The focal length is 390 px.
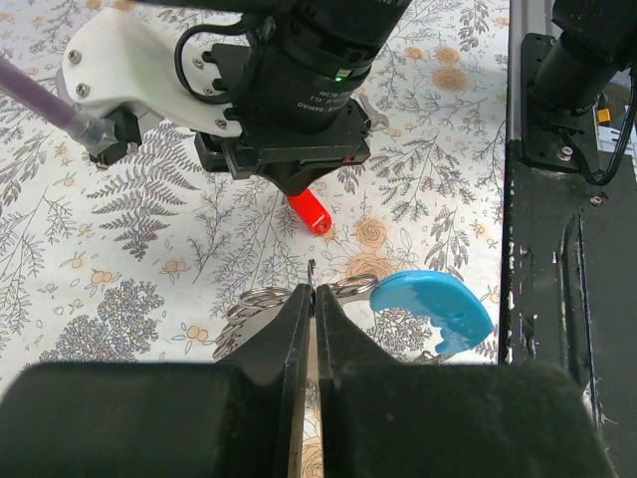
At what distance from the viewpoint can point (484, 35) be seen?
46.7 cm

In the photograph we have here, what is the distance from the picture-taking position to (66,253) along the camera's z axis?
32.2 centimetres

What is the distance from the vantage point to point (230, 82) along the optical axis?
196 millimetres

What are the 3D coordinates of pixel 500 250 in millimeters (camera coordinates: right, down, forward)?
(154, 6, 332)

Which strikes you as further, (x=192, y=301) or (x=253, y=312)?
(x=192, y=301)

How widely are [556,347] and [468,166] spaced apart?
0.177m

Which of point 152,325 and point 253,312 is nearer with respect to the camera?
point 253,312

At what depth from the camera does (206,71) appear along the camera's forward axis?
192 mm

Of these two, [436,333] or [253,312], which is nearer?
[253,312]

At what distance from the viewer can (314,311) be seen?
0.424 feet

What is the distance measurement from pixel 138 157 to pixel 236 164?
233mm

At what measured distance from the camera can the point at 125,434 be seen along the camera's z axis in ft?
0.101

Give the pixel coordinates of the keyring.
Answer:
[247,302]

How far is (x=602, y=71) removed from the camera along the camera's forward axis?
0.349 meters

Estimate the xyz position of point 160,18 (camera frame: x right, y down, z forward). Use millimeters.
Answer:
(-196, -275, 467)

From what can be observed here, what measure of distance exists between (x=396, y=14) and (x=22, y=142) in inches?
15.35

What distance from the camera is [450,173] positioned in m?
0.369

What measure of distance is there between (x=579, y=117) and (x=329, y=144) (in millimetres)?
327
